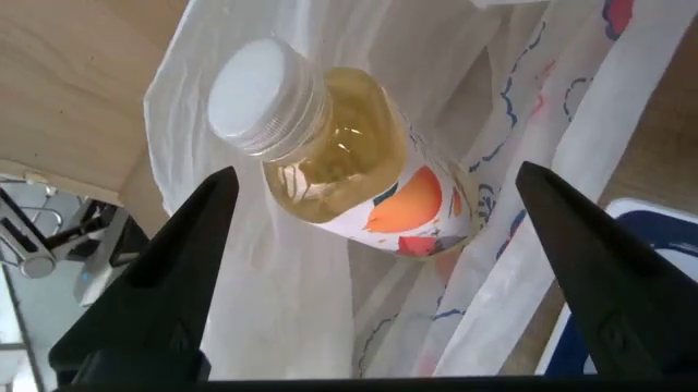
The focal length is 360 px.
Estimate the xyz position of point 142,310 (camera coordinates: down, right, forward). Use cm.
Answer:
(2.3, -4.1, 7.0)

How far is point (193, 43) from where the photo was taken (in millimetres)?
148

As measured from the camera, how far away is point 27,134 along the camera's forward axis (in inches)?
17.14

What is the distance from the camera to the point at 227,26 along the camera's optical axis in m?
0.145

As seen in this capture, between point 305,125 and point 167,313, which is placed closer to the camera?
point 167,313

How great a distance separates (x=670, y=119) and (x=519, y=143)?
95 millimetres

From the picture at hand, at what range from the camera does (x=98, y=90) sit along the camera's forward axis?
0.466 meters

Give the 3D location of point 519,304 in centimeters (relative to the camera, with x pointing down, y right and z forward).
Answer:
(4.5, 7.0, 14.6)

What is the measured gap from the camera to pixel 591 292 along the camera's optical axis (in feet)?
0.273

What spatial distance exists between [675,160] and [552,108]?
0.084 m

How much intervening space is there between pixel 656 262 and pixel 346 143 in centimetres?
9.8

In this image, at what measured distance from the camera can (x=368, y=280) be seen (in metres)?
0.241

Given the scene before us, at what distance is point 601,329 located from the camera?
0.080 meters

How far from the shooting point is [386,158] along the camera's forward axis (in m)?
0.143

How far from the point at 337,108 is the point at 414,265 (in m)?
0.127

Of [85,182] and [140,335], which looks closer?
[140,335]

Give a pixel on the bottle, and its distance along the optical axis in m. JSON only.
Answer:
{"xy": [349, 163], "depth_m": 0.139}

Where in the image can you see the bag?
(273, 284)

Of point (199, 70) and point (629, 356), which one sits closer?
point (629, 356)
